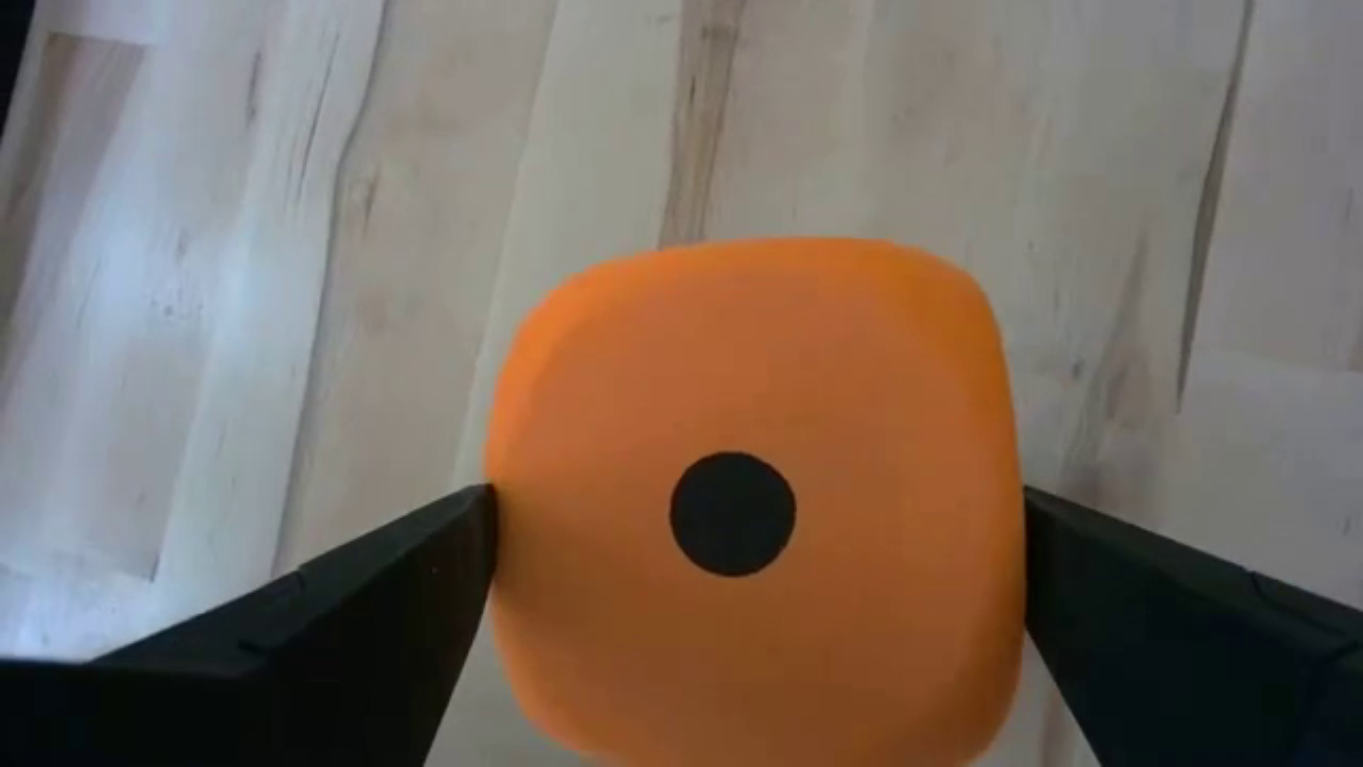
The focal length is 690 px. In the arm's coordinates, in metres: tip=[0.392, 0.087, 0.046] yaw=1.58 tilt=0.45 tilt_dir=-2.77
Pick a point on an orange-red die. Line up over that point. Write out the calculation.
Orange-red die: at (744, 491)
Where the gripper would land: (751, 509)
Offset right in the image ~ 0.000 m
Offset up in the image ~ 0.004 m
Image right, in the arm's axes = (cos(yaw), sin(yaw)) = (cos(1.58), sin(1.58)) = (-0.009, 1.000)
Image up, in the arm's axes = (-sin(yaw), cos(yaw)) = (-1.000, -0.009)
Move = offset right * image right + offset up * image up = 0.000 * (-0.009, 1.000) + 0.004 * (-1.000, -0.009) = (-0.004, 0.000) m
New position = tip + move = (0.392, 0.087) + (-0.004, 0.000) = (0.388, 0.087) m
Length of the move = sqrt((-0.004)**2 + 0.000**2) = 0.004 m
Lined up already (within 0.02 m)? 0.004 < 0.02, so yes
